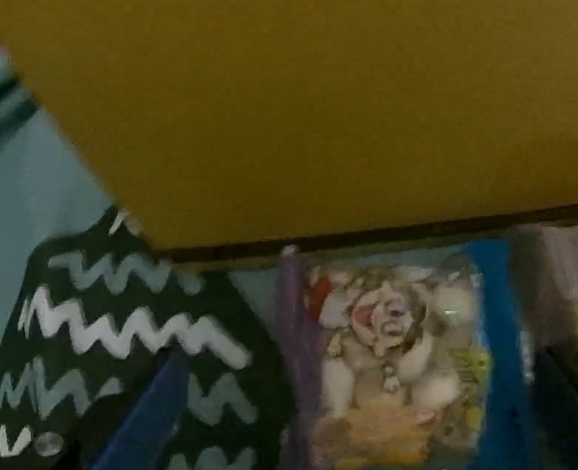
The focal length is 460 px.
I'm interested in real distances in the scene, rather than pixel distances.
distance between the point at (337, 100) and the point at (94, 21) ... 2.0 inches.
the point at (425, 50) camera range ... 3.0 inches.
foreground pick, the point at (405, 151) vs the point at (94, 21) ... The point at (94, 21).
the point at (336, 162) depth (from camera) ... 4.2 inches.
